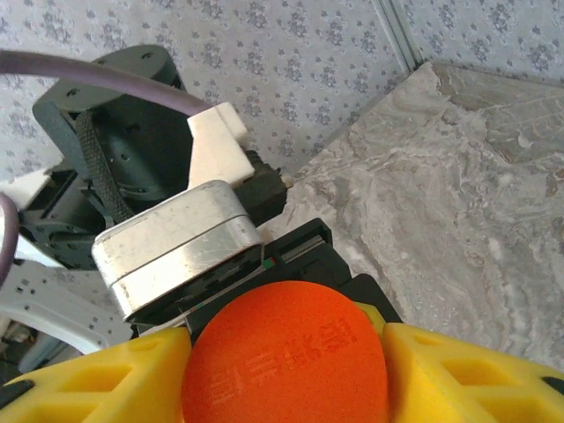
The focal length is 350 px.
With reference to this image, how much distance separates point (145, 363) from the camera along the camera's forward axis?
0.071 metres

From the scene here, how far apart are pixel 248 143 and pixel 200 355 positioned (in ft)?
0.219

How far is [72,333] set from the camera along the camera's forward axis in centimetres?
45.9

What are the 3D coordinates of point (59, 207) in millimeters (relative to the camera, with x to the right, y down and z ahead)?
(-139, -3, 212)

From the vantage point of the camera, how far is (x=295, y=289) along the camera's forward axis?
96 mm

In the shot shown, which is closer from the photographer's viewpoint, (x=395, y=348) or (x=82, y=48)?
(x=395, y=348)

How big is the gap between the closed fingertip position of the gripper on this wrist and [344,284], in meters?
0.056

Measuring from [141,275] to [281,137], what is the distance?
744 millimetres

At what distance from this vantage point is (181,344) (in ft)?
0.289

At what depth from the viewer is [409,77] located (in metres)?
0.755

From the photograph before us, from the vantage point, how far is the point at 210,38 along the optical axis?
65.6 cm

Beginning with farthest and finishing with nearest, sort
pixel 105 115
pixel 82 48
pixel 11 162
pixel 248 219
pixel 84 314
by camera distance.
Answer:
pixel 11 162 → pixel 82 48 → pixel 84 314 → pixel 105 115 → pixel 248 219

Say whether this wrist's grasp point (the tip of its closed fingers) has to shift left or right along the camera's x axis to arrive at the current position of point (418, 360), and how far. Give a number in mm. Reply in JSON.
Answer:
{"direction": "right", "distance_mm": 27}

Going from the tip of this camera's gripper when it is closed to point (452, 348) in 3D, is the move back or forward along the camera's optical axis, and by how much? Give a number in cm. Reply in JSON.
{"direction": "back", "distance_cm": 1.9}

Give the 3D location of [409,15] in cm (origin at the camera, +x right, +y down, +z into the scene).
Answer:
(26.5, -41.3, 71.7)

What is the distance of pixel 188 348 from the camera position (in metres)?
0.093

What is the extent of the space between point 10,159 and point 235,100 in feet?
1.451

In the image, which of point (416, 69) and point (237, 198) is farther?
point (416, 69)

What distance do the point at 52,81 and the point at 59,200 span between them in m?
0.516

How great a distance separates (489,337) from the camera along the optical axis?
367mm

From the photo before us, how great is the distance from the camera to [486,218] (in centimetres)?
45.1

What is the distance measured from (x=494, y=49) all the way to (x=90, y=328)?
0.782 meters

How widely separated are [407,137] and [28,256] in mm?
598

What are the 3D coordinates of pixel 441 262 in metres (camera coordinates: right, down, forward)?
(0.209, 0.066, 0.451)

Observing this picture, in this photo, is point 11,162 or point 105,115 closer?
point 105,115

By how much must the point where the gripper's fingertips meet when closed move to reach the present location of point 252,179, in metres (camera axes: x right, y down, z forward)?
(-0.011, -0.046, 0.015)

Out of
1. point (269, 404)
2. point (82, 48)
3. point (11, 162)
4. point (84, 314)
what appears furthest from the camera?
point (11, 162)
